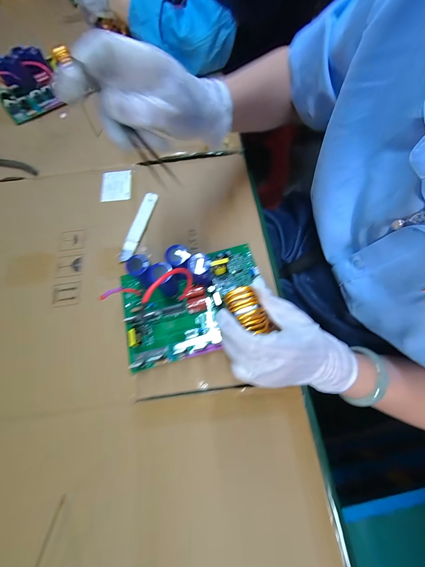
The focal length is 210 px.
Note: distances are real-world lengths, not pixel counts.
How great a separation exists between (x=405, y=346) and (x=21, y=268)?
531mm

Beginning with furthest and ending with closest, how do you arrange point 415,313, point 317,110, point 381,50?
point 317,110
point 415,313
point 381,50

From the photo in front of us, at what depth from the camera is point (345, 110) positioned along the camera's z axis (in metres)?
0.214

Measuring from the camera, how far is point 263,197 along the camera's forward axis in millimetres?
1171

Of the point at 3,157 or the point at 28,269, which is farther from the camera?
the point at 3,157

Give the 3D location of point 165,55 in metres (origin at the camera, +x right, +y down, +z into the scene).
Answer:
(-0.039, -0.187, 0.176)

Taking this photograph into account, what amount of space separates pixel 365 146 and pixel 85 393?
48.9 cm

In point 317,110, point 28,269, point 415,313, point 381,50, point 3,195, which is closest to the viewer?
point 381,50

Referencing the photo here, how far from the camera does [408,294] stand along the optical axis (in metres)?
0.226

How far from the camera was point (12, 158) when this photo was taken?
1.323ft

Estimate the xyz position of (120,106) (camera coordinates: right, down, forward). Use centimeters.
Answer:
(-7.6, -14.7, 17.8)

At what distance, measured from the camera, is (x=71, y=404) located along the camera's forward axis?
1.057 ft

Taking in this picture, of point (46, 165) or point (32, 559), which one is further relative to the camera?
point (46, 165)

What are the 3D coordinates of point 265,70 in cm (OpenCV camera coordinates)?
(7.0, -28.0, 28.1)

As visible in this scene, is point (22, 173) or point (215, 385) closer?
point (215, 385)

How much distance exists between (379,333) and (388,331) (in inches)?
0.77

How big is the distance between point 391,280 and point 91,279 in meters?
0.392

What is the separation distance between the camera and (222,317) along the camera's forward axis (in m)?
0.228

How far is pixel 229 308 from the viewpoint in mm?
234

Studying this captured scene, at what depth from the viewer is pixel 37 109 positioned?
1.476 ft

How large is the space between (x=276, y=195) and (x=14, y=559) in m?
1.364

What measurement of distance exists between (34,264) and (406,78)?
0.485 meters

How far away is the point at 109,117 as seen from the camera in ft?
0.593
